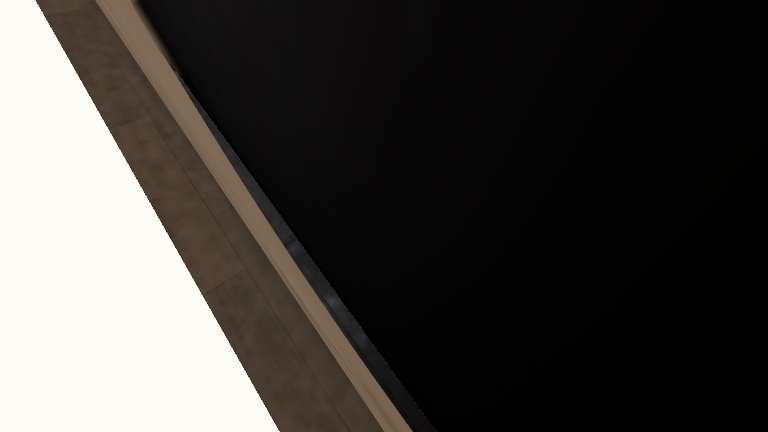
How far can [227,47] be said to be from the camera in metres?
0.30

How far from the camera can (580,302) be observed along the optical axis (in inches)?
4.18

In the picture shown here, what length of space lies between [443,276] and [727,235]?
5.15 inches

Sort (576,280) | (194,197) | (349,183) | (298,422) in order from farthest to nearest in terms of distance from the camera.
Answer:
(194,197) → (298,422) → (349,183) → (576,280)

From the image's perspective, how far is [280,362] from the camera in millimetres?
578

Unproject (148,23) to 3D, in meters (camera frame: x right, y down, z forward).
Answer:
(-0.655, -0.535, 0.787)

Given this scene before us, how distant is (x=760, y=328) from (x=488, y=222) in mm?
75

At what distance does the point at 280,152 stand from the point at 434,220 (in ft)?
0.89

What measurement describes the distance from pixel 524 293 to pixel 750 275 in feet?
0.23

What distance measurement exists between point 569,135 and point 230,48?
1.094ft

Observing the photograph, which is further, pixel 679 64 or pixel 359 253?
pixel 359 253

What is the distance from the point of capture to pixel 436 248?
171 mm

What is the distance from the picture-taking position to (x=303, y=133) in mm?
251

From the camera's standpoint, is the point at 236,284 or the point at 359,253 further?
the point at 236,284

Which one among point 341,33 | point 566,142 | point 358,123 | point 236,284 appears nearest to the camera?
point 566,142

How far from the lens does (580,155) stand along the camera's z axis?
79 millimetres

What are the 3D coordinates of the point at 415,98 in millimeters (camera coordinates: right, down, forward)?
(13, -49, 118)

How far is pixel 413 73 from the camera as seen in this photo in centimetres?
11.1

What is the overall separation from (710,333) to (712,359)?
0.01m

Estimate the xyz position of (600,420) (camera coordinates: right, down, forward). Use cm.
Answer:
(10.2, 9.7, 13.4)

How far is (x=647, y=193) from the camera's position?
71 millimetres

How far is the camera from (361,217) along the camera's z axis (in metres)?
0.25

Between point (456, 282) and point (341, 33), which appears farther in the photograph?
point (456, 282)
